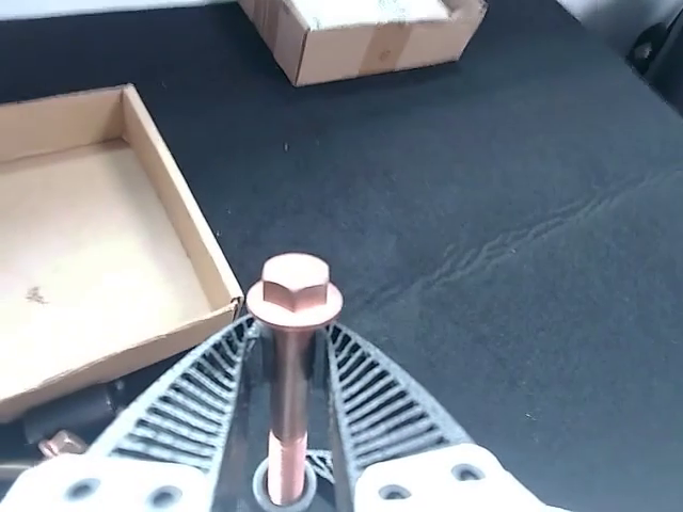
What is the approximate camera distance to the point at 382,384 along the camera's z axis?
9.9cm

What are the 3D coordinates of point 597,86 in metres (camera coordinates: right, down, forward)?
(0.321, -0.196, 0.590)

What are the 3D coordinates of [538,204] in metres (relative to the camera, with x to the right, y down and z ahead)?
(0.181, -0.039, 0.427)

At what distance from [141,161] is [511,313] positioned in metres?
0.27

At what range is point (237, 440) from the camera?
0.10 metres

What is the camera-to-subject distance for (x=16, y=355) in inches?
9.19

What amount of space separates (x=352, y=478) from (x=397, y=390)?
0.02 meters

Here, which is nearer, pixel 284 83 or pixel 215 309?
pixel 215 309

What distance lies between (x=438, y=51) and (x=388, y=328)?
1.047ft

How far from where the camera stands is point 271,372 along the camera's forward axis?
0.401ft

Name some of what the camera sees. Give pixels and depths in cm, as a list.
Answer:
- copper-coloured bolt (294, 291): 10.9 cm

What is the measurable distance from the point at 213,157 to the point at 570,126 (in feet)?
1.27

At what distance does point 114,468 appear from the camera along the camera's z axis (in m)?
0.07

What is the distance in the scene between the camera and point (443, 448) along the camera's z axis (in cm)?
8.2

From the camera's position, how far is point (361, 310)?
306 mm

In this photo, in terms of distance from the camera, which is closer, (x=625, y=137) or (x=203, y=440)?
(x=203, y=440)

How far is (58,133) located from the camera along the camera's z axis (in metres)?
0.29

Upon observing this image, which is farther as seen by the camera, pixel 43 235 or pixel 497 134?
pixel 497 134
